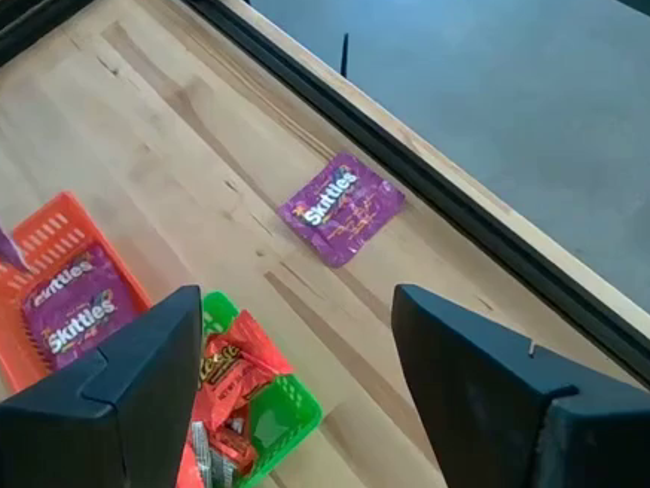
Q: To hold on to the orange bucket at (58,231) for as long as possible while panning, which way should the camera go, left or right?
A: left
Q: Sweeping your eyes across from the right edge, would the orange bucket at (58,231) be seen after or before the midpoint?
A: after
